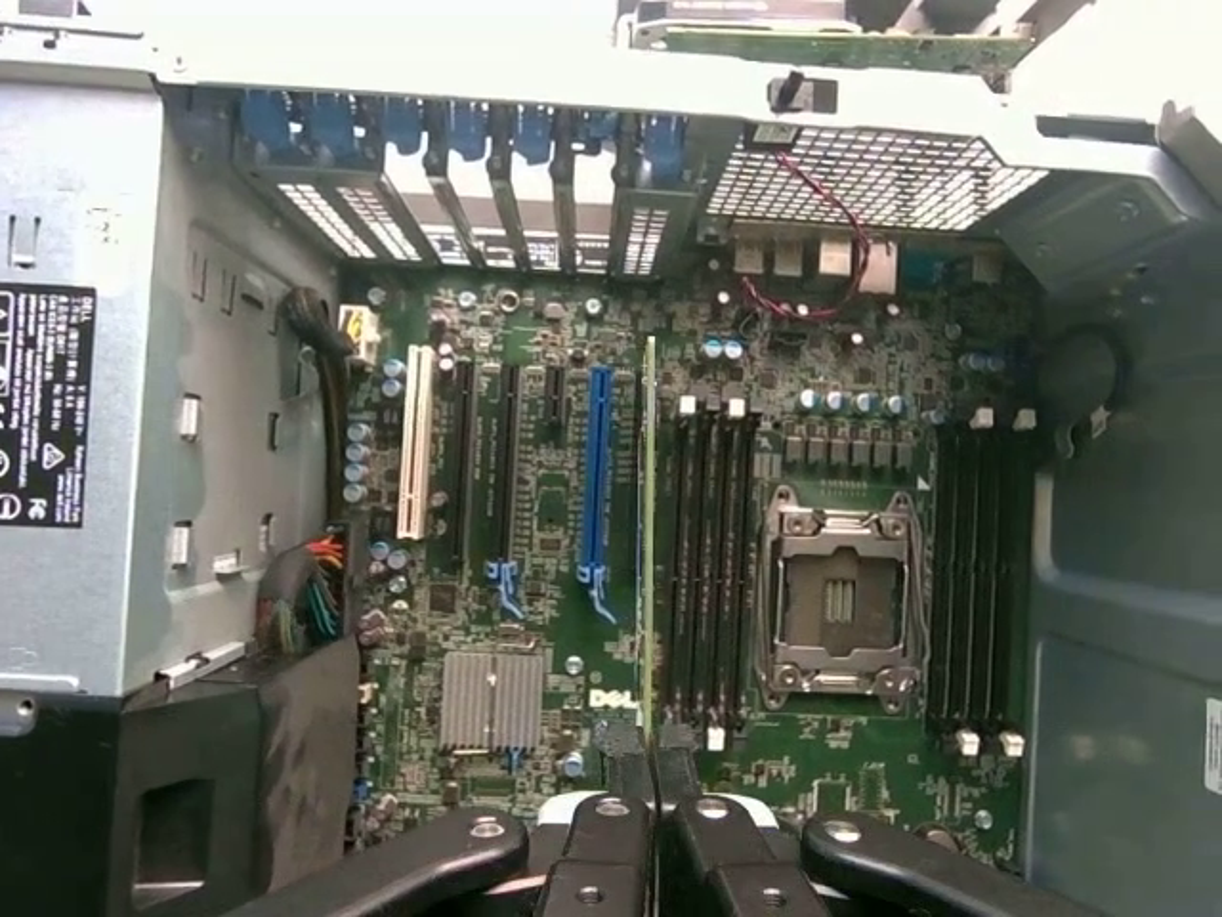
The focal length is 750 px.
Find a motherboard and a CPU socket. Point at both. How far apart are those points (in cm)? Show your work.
Motherboard: pixel (728, 520), depth: about 34.7 cm
CPU socket: pixel (837, 606), depth: about 34.7 cm
Offset in the image plane: about 6.4 cm
Depth offset = 34.7 - 34.7 = 0.0 cm
Total distance = sqrt(offset in the image plane^2 + depth offset^2) = sqrt(6.4^2 + 0.0^2) = 6.4 cm
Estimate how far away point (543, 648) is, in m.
0.345
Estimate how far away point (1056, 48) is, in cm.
28.4
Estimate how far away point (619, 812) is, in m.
0.112
